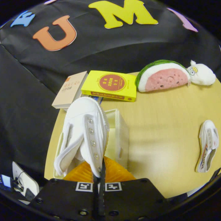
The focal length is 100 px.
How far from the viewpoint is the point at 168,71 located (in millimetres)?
361

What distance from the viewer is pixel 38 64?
570 millimetres

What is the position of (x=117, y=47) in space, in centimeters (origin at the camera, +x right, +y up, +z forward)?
(5.8, 47.7, 52.4)

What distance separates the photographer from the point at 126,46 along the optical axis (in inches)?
20.26

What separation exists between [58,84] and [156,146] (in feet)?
3.02

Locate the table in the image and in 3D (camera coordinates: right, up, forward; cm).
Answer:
(167, 138), at (22.2, -12.0, 32.4)

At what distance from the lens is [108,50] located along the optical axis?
0.55 metres

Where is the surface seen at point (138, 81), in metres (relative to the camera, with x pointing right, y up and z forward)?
(0.134, 0.160, 0.447)

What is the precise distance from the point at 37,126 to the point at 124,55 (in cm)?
100.7

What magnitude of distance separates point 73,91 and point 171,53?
0.75 metres

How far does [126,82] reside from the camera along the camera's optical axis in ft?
1.59

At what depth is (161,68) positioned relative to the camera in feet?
1.19

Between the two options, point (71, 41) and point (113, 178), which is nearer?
point (113, 178)

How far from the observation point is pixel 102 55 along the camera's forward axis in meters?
0.58

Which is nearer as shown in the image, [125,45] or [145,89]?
[145,89]

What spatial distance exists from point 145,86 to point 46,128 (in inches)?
37.31

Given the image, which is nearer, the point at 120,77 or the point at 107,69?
the point at 120,77

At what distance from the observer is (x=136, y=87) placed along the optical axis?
470 mm
